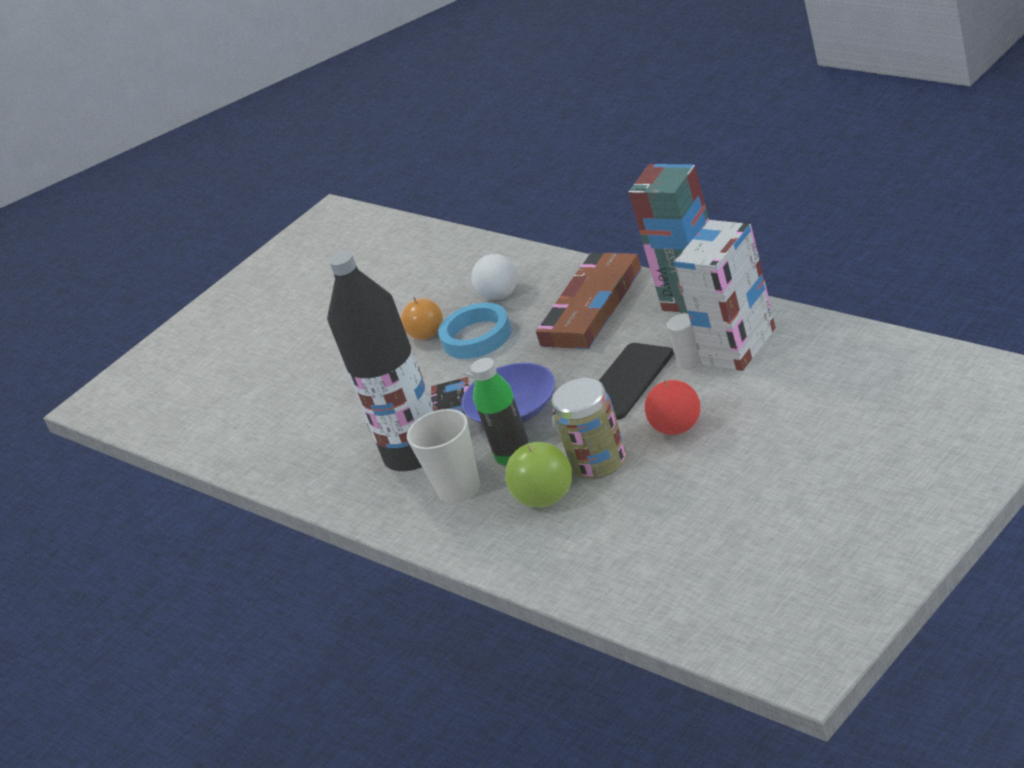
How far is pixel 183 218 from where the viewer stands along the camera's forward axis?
485.1 cm

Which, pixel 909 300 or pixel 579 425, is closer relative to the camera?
pixel 579 425

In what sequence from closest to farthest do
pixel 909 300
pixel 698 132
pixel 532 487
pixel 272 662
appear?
pixel 532 487 → pixel 272 662 → pixel 909 300 → pixel 698 132

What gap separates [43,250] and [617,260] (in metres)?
2.391

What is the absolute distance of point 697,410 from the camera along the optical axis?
2559mm

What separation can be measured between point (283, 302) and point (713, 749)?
0.933m

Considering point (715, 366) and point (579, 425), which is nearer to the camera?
point (579, 425)

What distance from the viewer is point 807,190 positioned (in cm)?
419.0

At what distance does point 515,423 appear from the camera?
260.0 cm

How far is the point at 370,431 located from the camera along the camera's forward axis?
2.773 m

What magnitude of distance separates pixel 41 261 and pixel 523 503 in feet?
8.696

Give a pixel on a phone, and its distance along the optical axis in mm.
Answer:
[633,374], 2701 mm

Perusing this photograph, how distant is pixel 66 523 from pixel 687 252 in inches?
70.40

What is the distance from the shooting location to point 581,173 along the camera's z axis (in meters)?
4.503

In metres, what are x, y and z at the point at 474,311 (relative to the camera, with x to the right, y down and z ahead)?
(-0.053, -0.103, 2.911)

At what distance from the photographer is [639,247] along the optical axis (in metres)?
4.191

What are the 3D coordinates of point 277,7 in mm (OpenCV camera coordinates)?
(-601, -966, 5237)

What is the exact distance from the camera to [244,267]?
3239mm

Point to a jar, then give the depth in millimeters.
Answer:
(588, 428), 2505 millimeters
